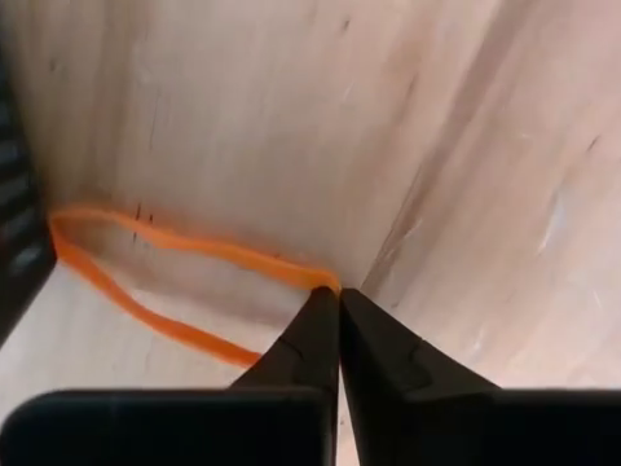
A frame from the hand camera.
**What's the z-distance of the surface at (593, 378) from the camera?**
11.3 cm

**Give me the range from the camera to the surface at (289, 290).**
10.2 cm

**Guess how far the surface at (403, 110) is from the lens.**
8.9 cm

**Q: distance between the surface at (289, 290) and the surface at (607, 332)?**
8.2 cm

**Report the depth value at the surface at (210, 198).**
9.5 cm

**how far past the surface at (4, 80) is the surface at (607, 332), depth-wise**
2.4 cm

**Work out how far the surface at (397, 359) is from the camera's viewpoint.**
6.8 cm

